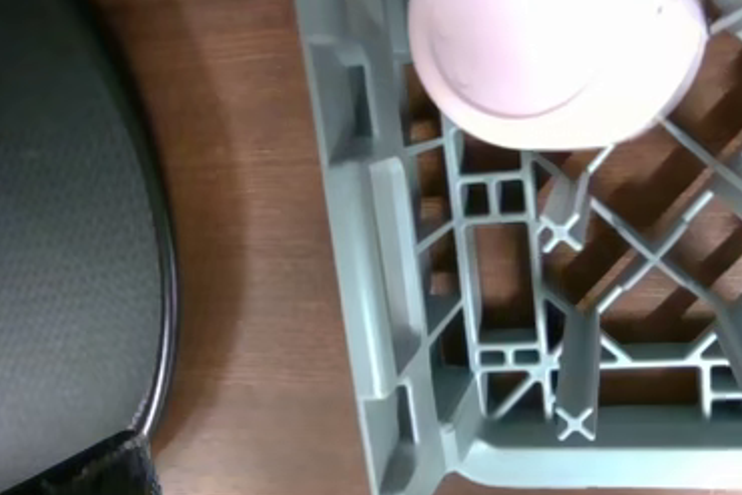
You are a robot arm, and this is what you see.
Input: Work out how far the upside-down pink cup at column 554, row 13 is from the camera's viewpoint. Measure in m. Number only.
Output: 0.145
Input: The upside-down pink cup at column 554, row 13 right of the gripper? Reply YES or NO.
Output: YES
